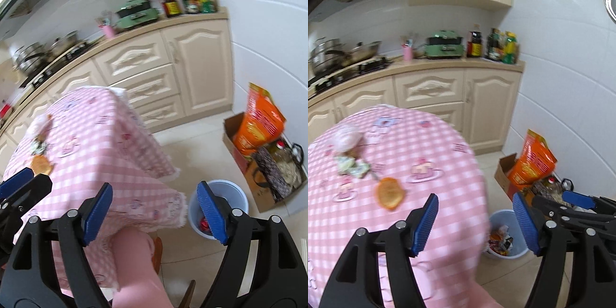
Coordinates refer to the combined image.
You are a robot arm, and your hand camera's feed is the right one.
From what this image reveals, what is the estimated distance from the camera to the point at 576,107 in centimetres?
53.4

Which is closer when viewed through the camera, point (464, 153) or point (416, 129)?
point (464, 153)

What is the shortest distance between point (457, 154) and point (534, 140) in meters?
0.759

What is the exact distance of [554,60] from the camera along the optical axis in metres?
0.567

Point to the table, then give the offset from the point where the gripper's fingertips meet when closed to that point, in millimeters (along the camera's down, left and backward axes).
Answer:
[450, 147], offset (-52, 33, -145)

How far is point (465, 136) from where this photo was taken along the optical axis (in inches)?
42.83

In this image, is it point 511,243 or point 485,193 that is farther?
point 511,243

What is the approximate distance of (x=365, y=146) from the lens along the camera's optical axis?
272mm

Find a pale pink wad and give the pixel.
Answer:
(347,140)

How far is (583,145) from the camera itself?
21.35 inches

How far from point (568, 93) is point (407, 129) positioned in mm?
758

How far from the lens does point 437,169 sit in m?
0.232

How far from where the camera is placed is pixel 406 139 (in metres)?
0.290

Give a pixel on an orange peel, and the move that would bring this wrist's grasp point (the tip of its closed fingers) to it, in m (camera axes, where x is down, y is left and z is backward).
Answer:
[389,193], offset (0.012, 0.108, -0.044)

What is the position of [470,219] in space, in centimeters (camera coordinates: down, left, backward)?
(8.2, -1.0, -17.0)

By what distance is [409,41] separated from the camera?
2.779ft

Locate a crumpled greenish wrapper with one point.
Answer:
(353, 166)

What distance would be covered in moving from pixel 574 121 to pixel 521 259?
33.15 inches

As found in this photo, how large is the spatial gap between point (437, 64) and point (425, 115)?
1.629ft

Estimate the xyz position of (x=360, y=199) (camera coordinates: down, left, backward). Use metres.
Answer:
(0.068, 0.161, -0.181)

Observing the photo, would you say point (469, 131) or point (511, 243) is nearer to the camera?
point (511, 243)
